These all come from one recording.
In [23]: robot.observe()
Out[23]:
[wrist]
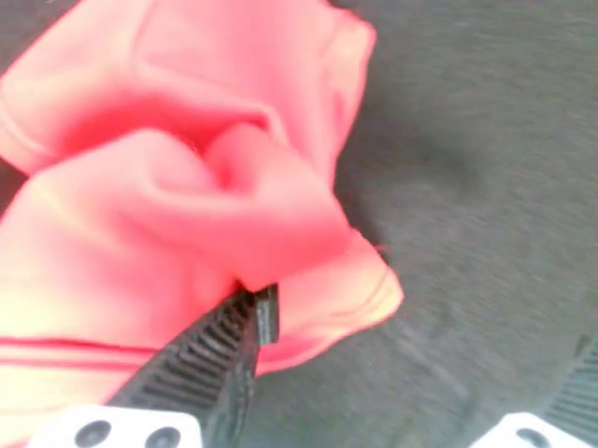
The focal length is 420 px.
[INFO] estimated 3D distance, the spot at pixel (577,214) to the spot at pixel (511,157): 3 cm
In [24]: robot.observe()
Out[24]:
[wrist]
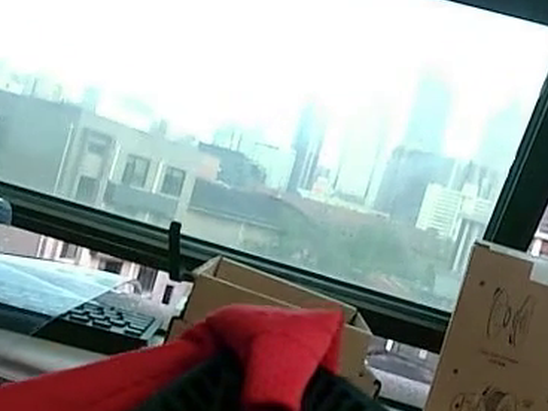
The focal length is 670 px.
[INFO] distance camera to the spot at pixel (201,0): 85 cm
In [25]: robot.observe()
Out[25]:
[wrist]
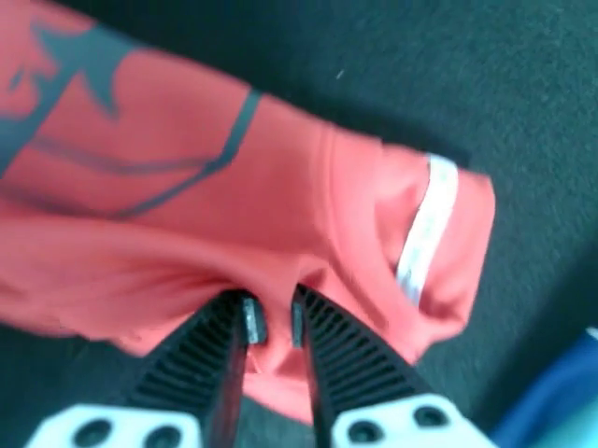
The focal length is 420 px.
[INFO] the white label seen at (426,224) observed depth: 15 cm
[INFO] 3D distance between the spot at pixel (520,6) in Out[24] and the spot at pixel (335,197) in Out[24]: 30 cm
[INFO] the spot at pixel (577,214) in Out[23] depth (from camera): 16 cm
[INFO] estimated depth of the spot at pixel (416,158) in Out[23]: 16 cm
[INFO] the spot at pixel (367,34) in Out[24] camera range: 81 cm
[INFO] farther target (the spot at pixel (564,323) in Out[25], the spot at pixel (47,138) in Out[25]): the spot at pixel (564,323) in Out[25]
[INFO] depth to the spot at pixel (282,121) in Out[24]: 85 cm
